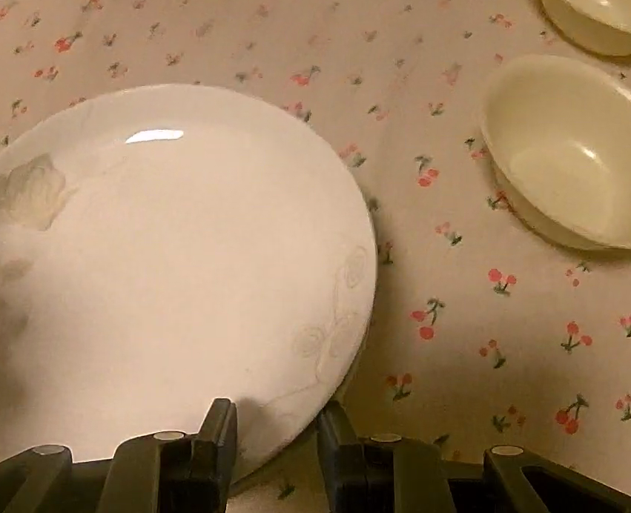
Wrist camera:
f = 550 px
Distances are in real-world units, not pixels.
Measured point to point, the spot at (164, 316) and the spot at (572, 490) are 133 mm apart.
As the crow flies, the spot at (287, 172) to the spot at (227, 26) is 170 mm.
As far as I can tell, the spot at (572, 490) is 75 mm from the camera.
Between the spot at (227, 26) and the spot at (588, 412), the nearer to the camera turns out to be the spot at (588, 412).
In terms of distance to the camera, between the spot at (437, 110) and the spot at (287, 172) the larger belongs to the spot at (437, 110).
